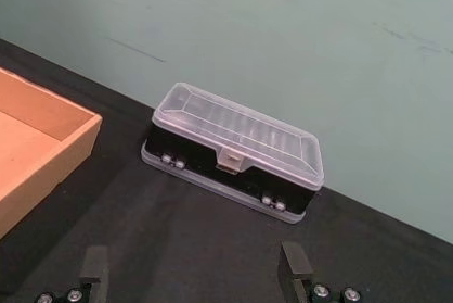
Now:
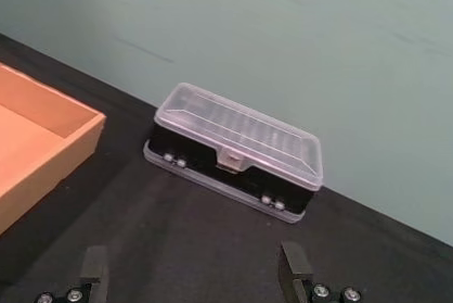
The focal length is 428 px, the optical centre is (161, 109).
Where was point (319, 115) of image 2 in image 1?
[313, 114]
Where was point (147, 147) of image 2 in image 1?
[145, 148]
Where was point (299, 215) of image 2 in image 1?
[300, 215]
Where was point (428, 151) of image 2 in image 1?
[421, 148]
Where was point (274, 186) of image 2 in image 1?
[275, 186]
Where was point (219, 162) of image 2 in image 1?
[219, 163]
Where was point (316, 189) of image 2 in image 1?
[317, 189]
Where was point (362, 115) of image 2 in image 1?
[356, 113]
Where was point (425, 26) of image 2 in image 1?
[417, 24]
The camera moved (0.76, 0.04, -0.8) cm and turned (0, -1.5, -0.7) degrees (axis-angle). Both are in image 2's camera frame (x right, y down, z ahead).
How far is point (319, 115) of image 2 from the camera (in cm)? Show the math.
Match in image 1: (313, 114)
Lens distortion: small
Corrected for the turn = (313, 114) rotated by (0, 1.5, 0.7) degrees = (326, 116)
Disparity in x = 326 − 319 = 7 px, too small to triangulate
Depth by eye ≈ 69.5 cm
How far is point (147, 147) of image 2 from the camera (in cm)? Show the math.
Match in image 1: (145, 148)
Lens distortion: small
Corrected for the turn = (145, 148) rotated by (0, 1.5, 0.7) degrees = (156, 148)
Disparity in x = 156 − 147 = 9 px, too small to triangulate
Depth by eye ≈ 39.1 cm
